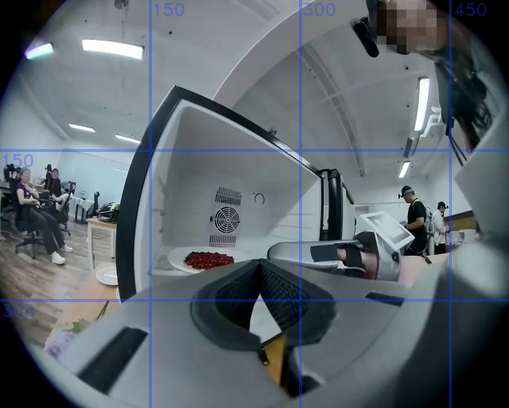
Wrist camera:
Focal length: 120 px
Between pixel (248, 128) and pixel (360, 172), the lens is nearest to pixel (248, 128).
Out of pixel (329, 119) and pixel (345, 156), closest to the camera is pixel (329, 119).
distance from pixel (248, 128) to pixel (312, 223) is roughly 29 centimetres
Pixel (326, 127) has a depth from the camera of 239 centimetres.
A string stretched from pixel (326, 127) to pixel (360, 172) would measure 280 centimetres.
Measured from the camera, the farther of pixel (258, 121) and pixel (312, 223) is pixel (258, 121).
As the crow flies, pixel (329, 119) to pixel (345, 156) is 159 centimetres.
